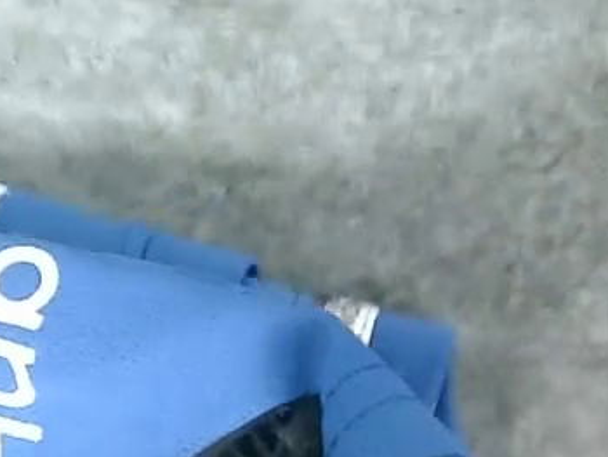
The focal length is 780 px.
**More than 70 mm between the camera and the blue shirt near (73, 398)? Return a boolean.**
true

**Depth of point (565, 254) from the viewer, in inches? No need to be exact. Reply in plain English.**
The distance between the lens and point (565, 254) is 6 in.

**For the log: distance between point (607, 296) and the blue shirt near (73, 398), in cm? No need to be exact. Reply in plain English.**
The estimated distance from the blue shirt near (73, 398) to point (607, 296) is 11 cm.

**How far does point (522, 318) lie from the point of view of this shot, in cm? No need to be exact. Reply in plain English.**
The distance between the lens and point (522, 318) is 17 cm.

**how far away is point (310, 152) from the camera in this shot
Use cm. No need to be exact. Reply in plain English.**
In this image, the depth of point (310, 152) is roughly 16 cm.

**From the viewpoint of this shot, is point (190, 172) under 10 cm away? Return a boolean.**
false

